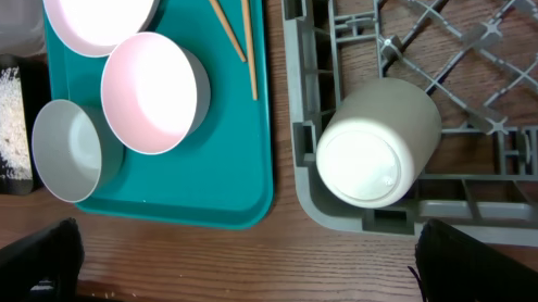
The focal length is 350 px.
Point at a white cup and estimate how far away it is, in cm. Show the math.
Location: (379, 137)
Opposite edges: (334, 115), (421, 169)
Size in pixels = √((421 − 334)² + (169 − 115)²) = 102 px
Actual size ≈ 5.8 cm
Depth = focal length × actual size / size in pixels = 350 × 5.8 / 102 = 19.9 cm
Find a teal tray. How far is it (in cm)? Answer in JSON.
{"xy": [201, 185], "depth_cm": 38.3}
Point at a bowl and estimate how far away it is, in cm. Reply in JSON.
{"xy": [155, 84], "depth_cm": 38.7}
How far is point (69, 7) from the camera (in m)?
0.44
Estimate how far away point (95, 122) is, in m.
0.40
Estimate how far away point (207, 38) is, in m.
0.36
